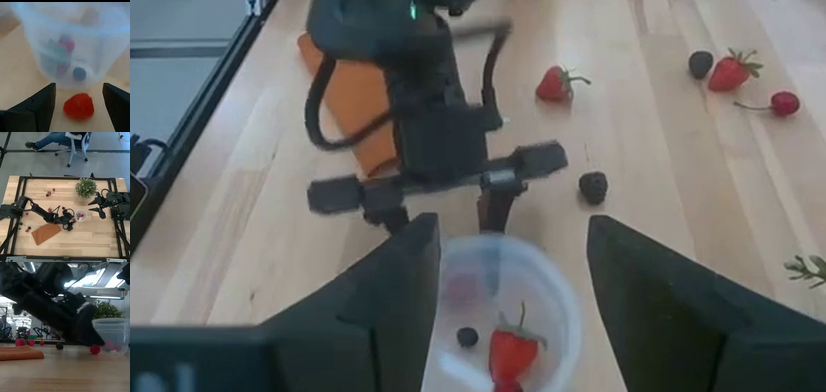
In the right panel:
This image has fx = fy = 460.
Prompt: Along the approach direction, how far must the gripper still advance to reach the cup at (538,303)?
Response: About 142 mm.

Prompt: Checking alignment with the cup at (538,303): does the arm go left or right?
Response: Right.

